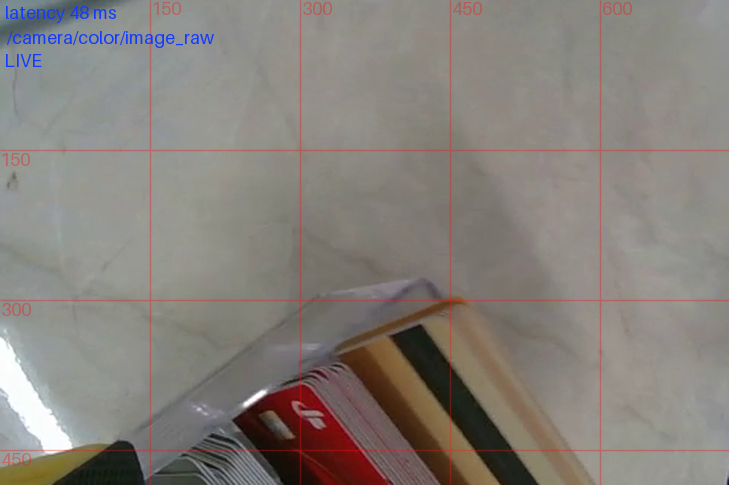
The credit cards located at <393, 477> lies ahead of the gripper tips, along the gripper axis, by fifty-three millimetres.
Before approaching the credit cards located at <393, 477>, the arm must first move eleven millimetres to the left and fifty-six millimetres down.
